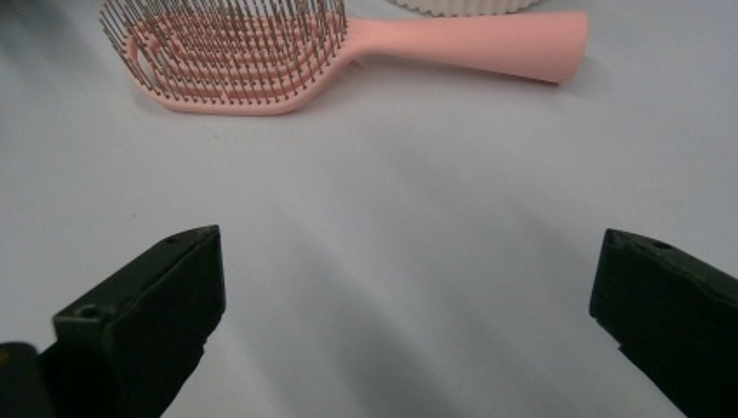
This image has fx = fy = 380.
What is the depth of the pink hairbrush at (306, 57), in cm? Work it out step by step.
Physical span ≈ 21.8 cm
Endpoints: (120, 57), (582, 57)
Apparent span = 582 - 120 = 462 px
Distance from the camera = focal length · physical span / apparent span = 380 · 21.8 / 462 = 17.9 cm
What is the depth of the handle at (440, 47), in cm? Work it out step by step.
Physical span ≈ 9.9 cm
Endpoints: (357, 47), (583, 47)
Apparent span = 583 - 357 = 226 px
Distance from the camera = focal length · physical span / apparent span = 380 · 9.9 / 226 = 16.6 cm
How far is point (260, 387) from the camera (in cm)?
12.7
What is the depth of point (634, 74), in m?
0.180
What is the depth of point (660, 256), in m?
0.071
